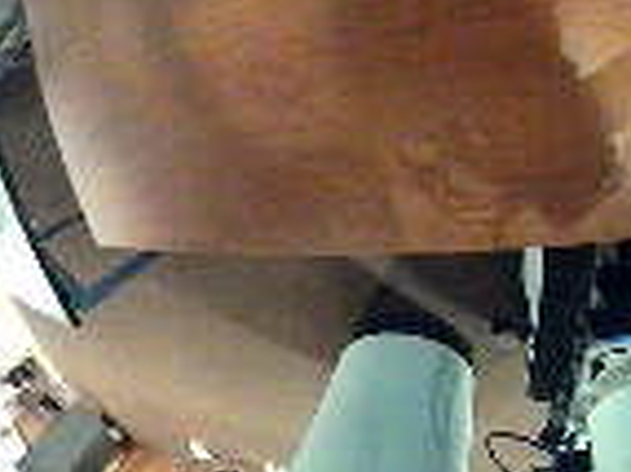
point (161,6) z-depth: 6.6 inches
point (474,33) depth estimate: 4.8 inches
point (443,134) distance from lens: 6.0 inches
far object point (297,355) vs point (240,249): point (297,355)
lens-to-point (108,191) distance: 10.8 inches
3D dist point (240,249) to point (297,355): 57.2 inches
